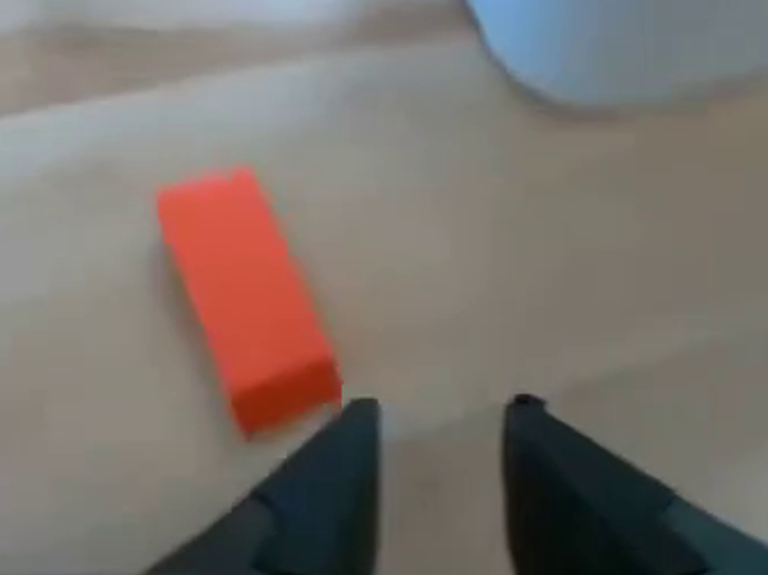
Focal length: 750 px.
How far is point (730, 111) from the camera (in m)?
0.171
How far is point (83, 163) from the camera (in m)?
0.148
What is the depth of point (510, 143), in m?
0.160
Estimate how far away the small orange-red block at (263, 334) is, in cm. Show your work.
Physical span ≈ 5.1 cm
Edges: (201, 177), (298, 420)
Span in pixels = √((298 - 201)² + (420 - 177)²) = 262 px
Distance from the camera = focal length · physical span / span in pixels = 750 · 5.1 / 262 = 14.6 cm
